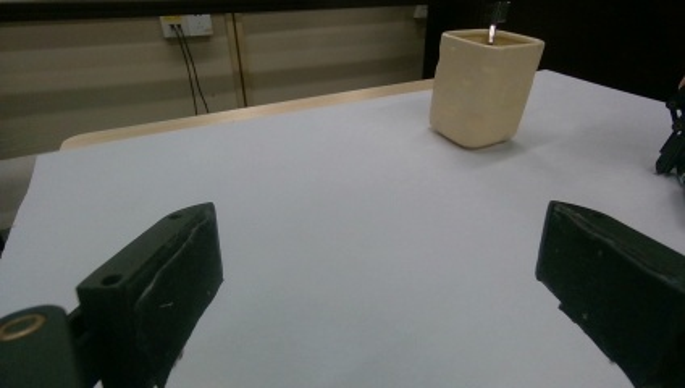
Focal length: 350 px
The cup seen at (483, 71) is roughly 9 centimeters across.
